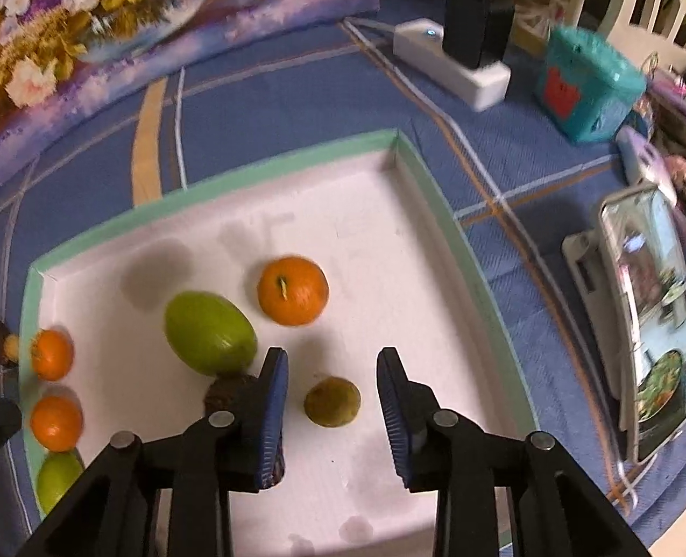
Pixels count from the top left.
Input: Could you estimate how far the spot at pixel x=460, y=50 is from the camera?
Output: 207 mm.
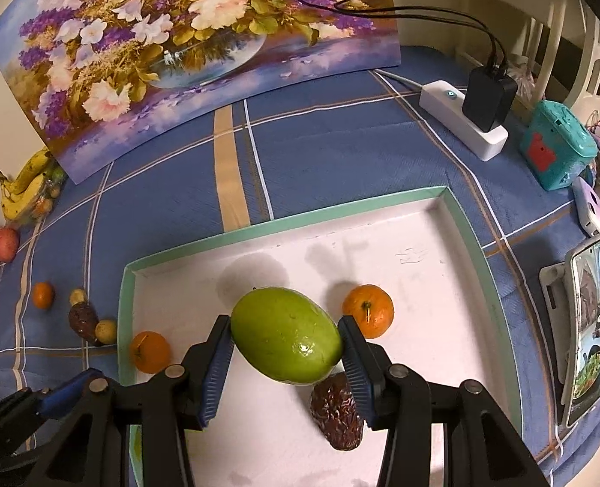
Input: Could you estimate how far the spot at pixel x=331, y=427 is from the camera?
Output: 129 mm.
